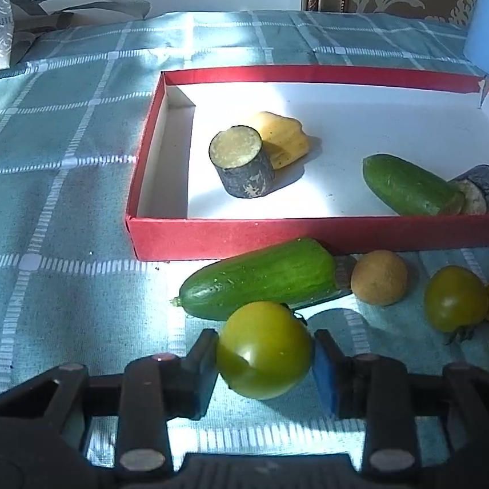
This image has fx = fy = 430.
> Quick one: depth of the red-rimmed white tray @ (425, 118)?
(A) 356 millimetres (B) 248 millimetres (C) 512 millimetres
A
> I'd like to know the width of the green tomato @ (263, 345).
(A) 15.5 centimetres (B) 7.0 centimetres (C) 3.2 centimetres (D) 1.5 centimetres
C
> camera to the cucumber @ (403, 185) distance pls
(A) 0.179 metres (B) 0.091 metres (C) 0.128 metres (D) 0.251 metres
D
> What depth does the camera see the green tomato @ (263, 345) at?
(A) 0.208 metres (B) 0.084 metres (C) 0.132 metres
C
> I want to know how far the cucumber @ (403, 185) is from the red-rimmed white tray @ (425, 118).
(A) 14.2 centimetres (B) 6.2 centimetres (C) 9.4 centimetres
A
